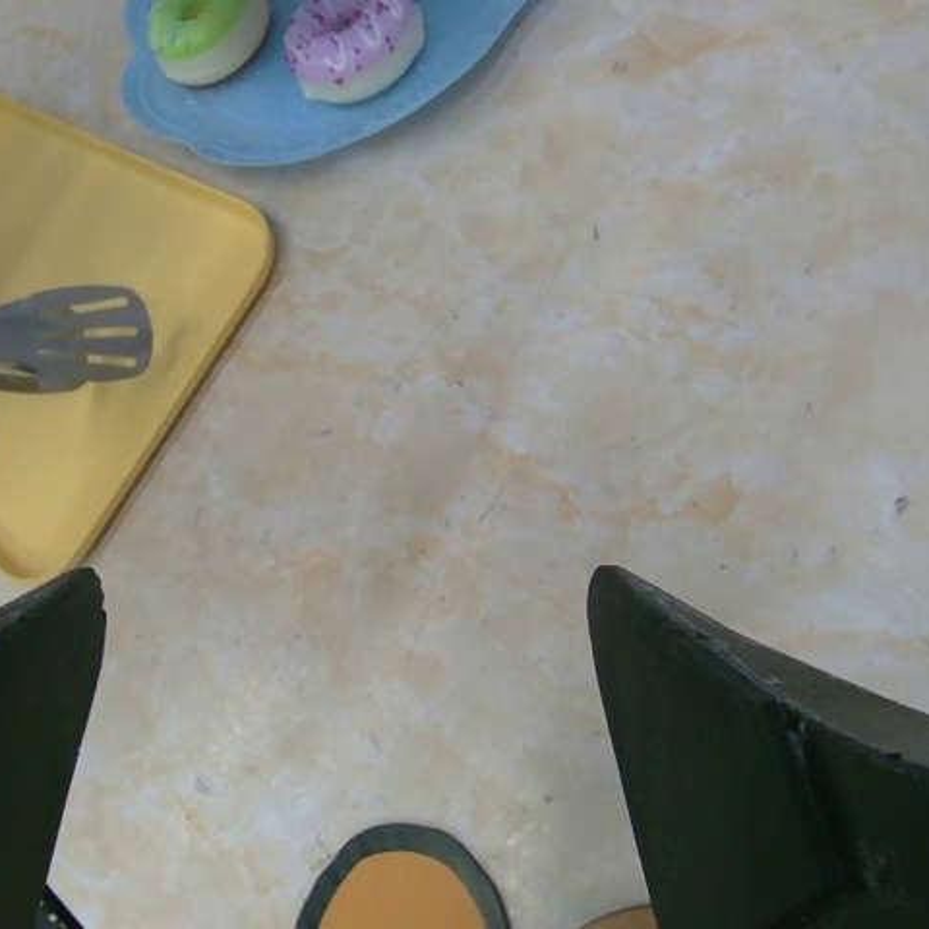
[request] Relative to my gripper, is the tray at (33,211) on the left or the right?
[reply] left
[request] With 20 centimetres more along my pointing direction, would I still be short of the purple donut at (359,53)? Yes or no?
[reply] yes
[request] After going 20 centimetres forward, am I still short of the tray at (33,211)? Yes or no?
[reply] yes
